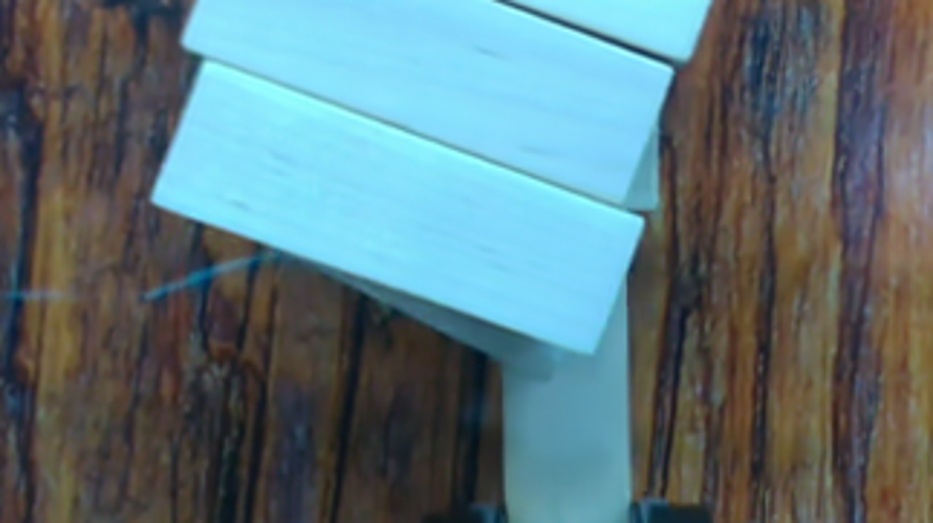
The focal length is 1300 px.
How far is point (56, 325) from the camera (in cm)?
29.2
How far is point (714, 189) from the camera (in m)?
0.30
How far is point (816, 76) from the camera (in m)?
0.30
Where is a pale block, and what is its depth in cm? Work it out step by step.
Position in the image: (287, 174)
Endpoints: (178, 131), (617, 291)
Apparent span = √((617 − 178)² + (291 − 131)²) = 467 px
True span ≈ 7.5 cm
Depth = focal length × true span ÷ apparent span = 1300 × 7.5 ÷ 467 = 20.9 cm
